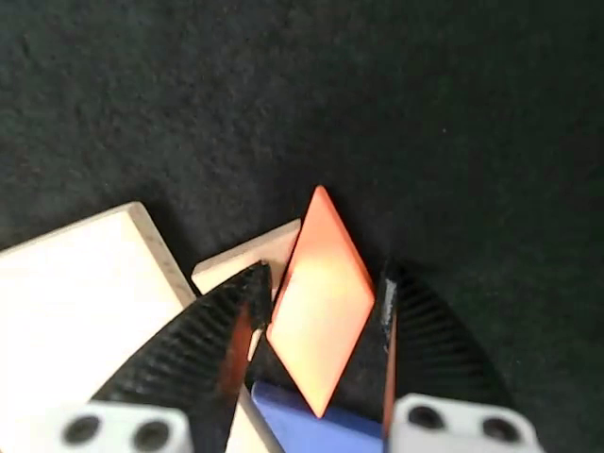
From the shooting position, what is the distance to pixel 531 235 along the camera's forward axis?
0.115m

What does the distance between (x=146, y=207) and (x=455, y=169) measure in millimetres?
83

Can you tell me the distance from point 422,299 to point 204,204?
6.3 centimetres

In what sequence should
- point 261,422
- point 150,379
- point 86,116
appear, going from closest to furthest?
1. point 150,379
2. point 86,116
3. point 261,422

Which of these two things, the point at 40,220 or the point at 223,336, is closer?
the point at 223,336

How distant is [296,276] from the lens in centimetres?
11.7

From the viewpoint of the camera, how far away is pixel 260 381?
5.56 inches

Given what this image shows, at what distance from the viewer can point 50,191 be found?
0.393 feet

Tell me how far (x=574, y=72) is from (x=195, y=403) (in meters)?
0.108

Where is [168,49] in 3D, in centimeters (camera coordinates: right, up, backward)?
(-3.0, 4.1, -10.2)

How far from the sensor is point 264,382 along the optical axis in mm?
142

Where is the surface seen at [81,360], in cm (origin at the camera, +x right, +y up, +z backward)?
(-7.1, -4.7, -14.3)

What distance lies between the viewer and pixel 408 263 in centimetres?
12.1

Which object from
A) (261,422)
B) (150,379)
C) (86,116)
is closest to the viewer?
(150,379)

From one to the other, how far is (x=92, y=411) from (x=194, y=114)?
0.069m

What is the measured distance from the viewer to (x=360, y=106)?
10.4 centimetres

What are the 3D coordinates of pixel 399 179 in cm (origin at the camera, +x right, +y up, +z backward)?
(2.7, 1.0, -11.1)

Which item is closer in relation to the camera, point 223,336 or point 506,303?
point 223,336

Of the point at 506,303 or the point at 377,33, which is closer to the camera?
the point at 377,33

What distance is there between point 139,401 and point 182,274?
0.050m

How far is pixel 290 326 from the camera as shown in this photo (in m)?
0.123

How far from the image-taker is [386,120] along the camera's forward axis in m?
0.105

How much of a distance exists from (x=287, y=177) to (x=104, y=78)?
5.1 cm
